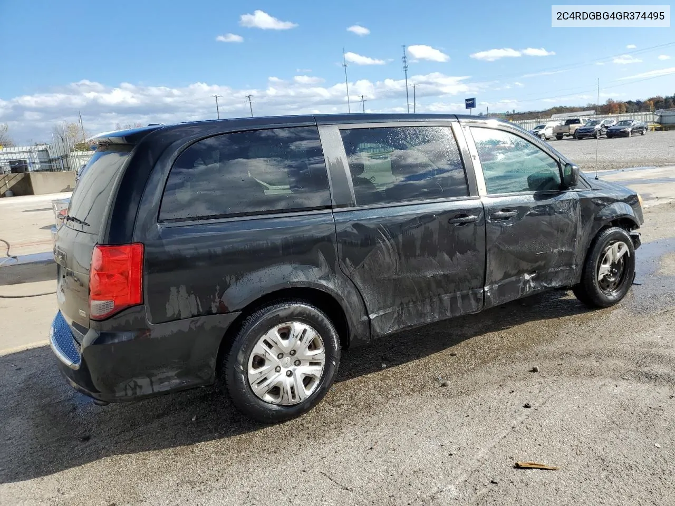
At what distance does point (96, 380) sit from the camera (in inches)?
118

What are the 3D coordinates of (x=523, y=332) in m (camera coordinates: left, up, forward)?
(-1.61, -0.69, 4.79)

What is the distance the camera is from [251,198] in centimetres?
330

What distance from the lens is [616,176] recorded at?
57.9 ft

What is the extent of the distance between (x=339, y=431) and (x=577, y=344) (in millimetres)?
2234

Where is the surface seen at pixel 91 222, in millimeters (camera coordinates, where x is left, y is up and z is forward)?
(1420, 178, 3186)

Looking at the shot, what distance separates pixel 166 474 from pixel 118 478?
0.25 m

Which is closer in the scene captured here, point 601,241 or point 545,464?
point 545,464

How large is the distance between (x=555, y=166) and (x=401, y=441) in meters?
2.86

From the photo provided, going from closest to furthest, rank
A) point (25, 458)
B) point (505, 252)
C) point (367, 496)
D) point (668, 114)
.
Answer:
point (367, 496)
point (25, 458)
point (505, 252)
point (668, 114)

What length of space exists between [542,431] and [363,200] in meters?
1.78

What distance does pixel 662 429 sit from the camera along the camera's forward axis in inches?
123

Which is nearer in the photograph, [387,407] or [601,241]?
[387,407]

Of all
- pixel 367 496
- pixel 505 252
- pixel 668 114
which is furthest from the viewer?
pixel 668 114

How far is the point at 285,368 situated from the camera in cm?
339

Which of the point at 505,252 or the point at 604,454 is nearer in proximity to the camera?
the point at 604,454

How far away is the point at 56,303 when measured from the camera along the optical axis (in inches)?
256

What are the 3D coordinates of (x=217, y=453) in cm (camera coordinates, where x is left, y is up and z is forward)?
(69, -115, 317)

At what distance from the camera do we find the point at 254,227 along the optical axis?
325 centimetres

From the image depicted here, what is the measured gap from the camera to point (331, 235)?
3.48 metres

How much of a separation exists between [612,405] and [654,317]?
1938mm

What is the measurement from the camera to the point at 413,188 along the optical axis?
391 centimetres

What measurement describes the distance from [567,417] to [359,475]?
135 cm
